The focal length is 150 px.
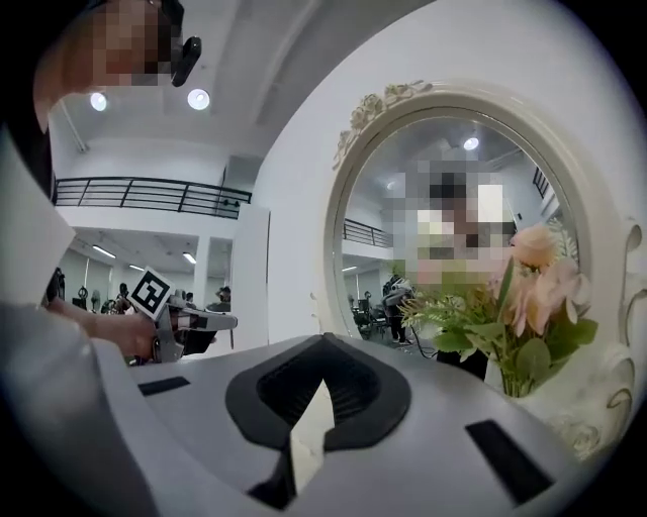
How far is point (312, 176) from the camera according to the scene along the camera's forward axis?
0.564 meters

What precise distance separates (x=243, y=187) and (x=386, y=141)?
4.405 metres

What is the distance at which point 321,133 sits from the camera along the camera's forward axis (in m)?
0.541

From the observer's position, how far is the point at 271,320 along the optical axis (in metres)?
0.937

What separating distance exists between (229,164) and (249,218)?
3.958 m

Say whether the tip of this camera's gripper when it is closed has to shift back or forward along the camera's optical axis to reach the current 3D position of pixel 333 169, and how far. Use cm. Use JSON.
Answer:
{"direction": "forward", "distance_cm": 26.7}

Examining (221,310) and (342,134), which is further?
(221,310)

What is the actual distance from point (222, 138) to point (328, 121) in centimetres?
447.0

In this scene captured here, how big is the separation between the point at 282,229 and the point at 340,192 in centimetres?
53.3

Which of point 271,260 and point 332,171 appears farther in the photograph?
point 271,260

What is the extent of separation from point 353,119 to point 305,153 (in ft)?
1.469

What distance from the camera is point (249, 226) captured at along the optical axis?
1094mm

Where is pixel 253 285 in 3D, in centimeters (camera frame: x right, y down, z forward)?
(-50.6, 17.7, 101.8)

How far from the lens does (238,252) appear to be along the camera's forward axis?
1.010m

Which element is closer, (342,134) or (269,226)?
(342,134)

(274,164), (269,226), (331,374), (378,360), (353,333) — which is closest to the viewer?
(378,360)

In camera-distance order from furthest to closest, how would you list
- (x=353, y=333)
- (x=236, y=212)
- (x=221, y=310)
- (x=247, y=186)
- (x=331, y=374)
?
(x=247, y=186), (x=236, y=212), (x=221, y=310), (x=353, y=333), (x=331, y=374)

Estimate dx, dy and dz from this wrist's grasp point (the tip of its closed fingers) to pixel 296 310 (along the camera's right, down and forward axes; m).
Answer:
(-0.108, 0.152, 0.496)

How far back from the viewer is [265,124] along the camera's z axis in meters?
3.492

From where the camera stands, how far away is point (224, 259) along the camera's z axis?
3.389m

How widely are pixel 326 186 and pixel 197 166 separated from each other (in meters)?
4.458

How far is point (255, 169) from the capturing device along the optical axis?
12.727ft

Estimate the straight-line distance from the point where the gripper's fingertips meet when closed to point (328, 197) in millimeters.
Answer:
364

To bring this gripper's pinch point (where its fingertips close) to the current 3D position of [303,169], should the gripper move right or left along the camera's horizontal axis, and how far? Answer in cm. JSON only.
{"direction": "left", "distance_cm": 9.3}

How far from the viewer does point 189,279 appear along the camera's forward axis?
3311 millimetres

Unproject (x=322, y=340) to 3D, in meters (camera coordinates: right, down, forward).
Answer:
(-0.001, 0.055, 0.097)

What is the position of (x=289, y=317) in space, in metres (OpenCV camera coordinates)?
(-0.161, 0.262, 0.666)
